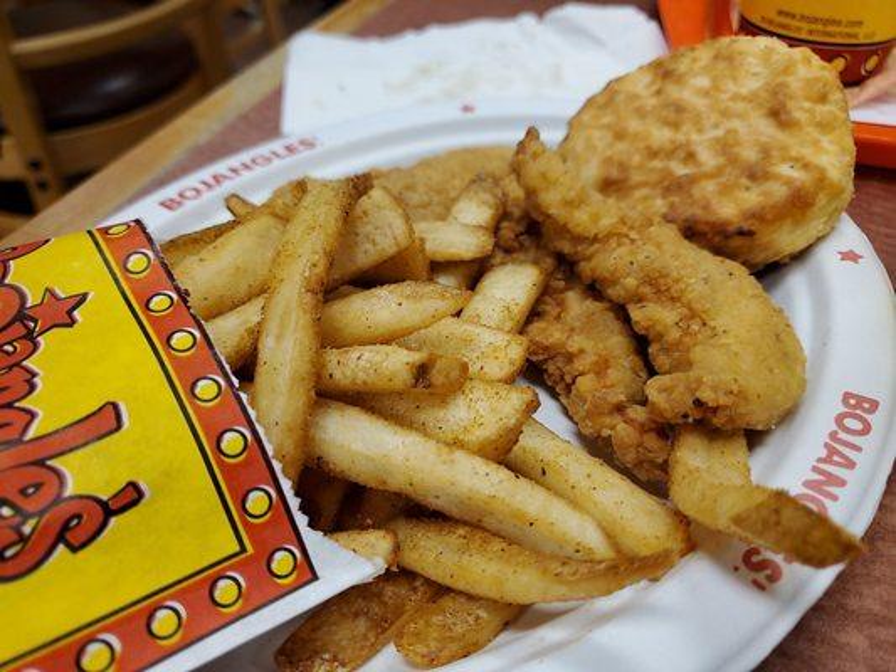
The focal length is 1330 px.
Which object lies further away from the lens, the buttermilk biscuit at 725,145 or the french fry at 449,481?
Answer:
The buttermilk biscuit
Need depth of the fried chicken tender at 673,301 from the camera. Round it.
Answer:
Around 0.38 meters
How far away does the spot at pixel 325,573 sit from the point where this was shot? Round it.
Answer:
Around 0.32 meters
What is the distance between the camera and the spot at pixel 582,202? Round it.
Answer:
Around 0.40 meters
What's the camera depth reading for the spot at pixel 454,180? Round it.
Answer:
Around 0.46 meters
